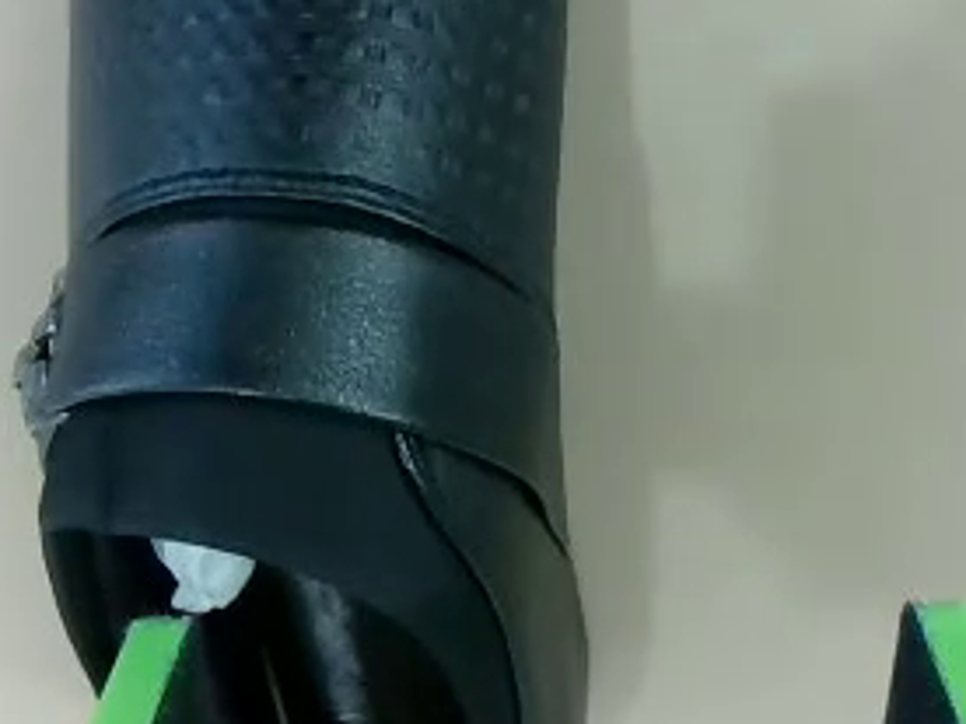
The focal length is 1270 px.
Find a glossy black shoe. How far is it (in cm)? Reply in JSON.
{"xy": [306, 341], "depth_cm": 14.7}
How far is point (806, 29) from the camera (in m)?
0.207
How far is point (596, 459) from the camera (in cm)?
23.8
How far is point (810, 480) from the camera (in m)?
0.232
